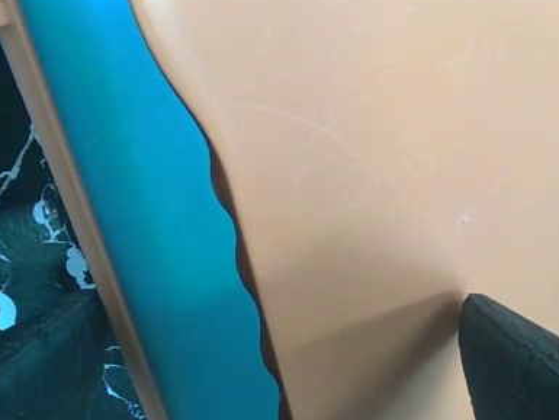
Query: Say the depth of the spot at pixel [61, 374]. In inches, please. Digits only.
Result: 4.6
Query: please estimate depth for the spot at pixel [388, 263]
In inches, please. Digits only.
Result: 5.2
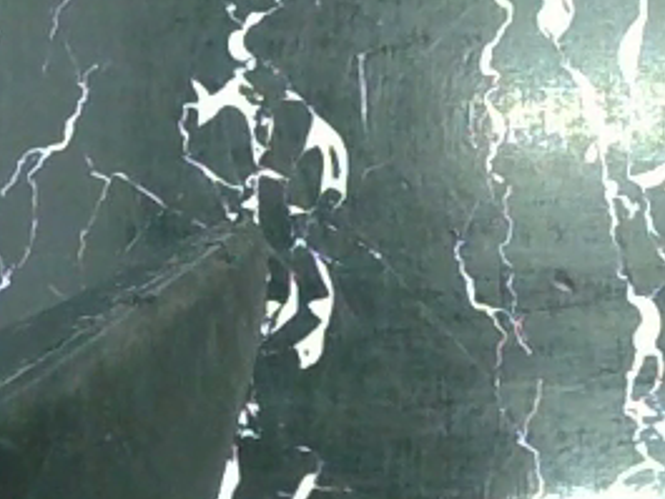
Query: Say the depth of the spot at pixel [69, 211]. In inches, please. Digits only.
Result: 14.3
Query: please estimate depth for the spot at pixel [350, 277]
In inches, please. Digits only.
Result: 13.9
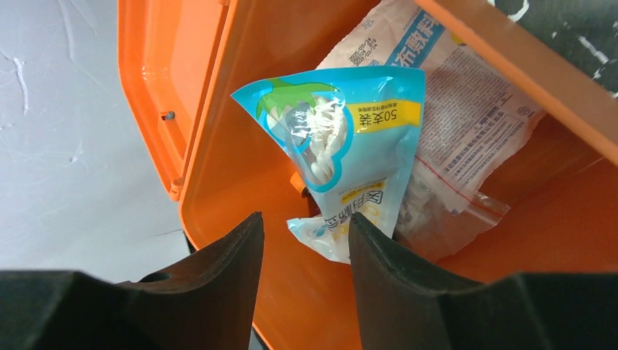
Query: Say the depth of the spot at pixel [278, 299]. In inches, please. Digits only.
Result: 9.3
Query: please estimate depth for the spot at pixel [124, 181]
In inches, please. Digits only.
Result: 17.6
